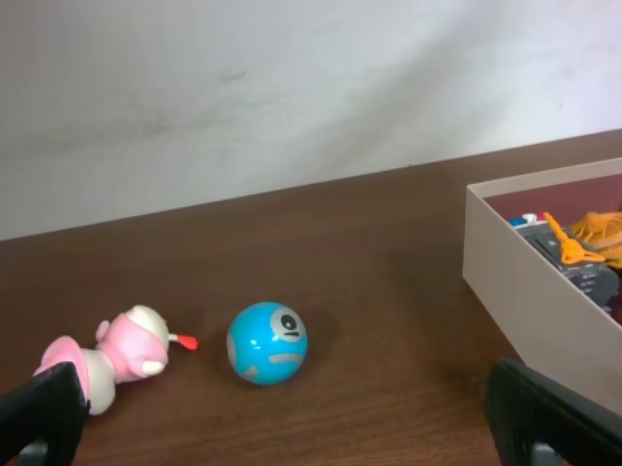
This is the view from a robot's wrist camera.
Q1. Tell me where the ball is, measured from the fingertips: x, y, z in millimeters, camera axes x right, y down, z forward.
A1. (-14, 41, 191)

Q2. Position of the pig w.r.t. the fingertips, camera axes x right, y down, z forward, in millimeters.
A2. (-133, 62, 224)

